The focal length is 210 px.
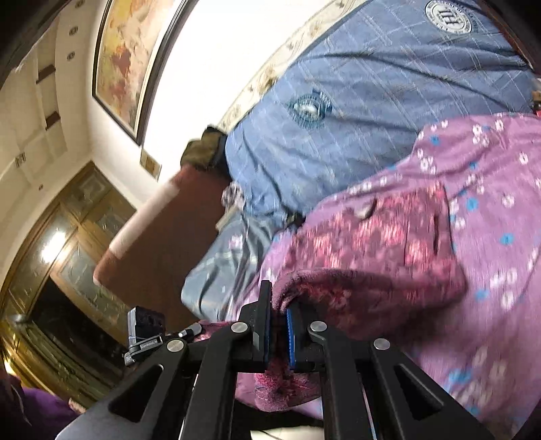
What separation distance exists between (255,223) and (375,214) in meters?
0.495

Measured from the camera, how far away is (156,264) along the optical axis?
2.506 feet

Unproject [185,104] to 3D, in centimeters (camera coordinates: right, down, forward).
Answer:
(-51.4, -73.5, 97.2)

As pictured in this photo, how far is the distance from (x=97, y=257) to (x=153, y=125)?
1.793 metres

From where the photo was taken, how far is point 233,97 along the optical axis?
859mm

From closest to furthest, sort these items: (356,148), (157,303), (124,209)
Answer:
(356,148) → (157,303) → (124,209)

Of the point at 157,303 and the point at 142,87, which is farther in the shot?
the point at 142,87

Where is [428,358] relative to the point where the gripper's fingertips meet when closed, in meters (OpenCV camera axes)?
(0.185, 0.117, 0.032)

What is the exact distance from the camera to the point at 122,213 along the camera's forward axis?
2.136m

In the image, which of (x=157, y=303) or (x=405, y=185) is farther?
(x=157, y=303)

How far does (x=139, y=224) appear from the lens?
2.472 feet

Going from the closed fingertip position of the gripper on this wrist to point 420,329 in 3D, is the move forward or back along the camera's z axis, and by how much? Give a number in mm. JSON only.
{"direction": "forward", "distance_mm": 64}

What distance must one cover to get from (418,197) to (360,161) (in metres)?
0.226

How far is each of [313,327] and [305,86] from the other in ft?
2.057

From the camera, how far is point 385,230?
1.143 feet

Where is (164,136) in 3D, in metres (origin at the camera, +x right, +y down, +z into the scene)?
(-0.781, -0.674, 1.230)

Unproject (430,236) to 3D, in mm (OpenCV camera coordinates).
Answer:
(239, 9, 253)

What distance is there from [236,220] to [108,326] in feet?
8.136

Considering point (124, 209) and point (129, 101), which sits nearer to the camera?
point (129, 101)

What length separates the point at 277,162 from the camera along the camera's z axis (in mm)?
704

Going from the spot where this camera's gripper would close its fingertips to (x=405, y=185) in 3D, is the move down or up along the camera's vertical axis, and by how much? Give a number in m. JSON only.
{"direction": "up", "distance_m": 0.138}

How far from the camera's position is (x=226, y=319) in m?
0.576

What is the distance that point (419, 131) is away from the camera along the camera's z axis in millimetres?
361

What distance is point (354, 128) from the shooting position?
1.580 feet

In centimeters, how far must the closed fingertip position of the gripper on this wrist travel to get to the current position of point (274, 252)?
53.8

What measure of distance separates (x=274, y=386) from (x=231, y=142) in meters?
0.887

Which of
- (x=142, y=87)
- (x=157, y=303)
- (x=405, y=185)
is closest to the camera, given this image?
(x=405, y=185)
